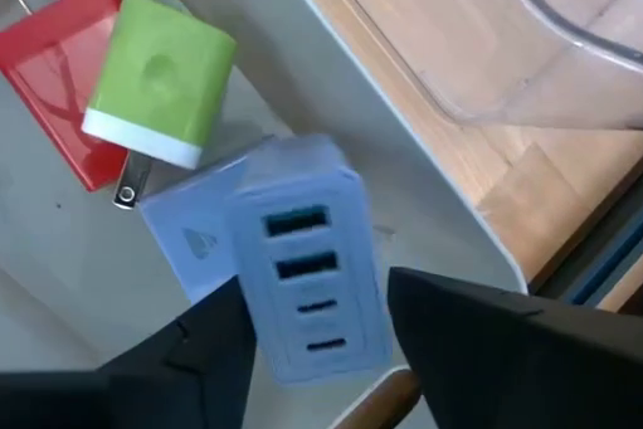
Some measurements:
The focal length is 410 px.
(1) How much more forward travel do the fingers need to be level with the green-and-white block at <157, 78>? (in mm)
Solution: 15 millimeters
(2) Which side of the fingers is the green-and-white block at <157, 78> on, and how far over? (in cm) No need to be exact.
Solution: 4 centimeters to the left
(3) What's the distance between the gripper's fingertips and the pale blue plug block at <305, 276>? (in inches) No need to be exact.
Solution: 1 inch
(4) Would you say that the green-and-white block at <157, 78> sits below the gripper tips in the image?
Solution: no
